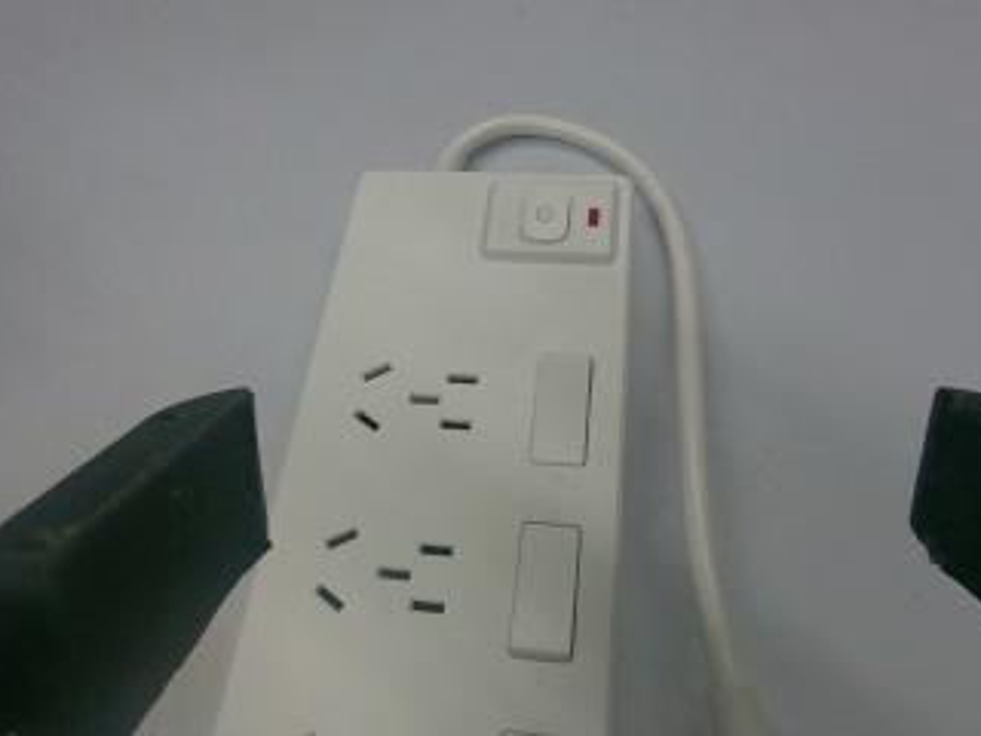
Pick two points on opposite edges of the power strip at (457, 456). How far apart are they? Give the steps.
Actual size ≈ 8.5 cm
Edge pixels: (290, 448), (621, 465)
Size in the image = √((621 - 290)² + (465 - 448)²) = 331 px
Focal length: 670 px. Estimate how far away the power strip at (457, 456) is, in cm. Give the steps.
Distance from the camera = focal length × actual size / size in the image = 670 × 8.5 / 331 = 17.2 cm
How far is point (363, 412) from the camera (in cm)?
17.5
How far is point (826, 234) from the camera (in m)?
0.212
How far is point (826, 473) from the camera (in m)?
0.179
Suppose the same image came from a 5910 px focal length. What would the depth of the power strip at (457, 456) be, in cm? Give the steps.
Distance from the camera = focal length × actual size / size in the image = 5910 × 8.5 / 331 = 151.8 cm
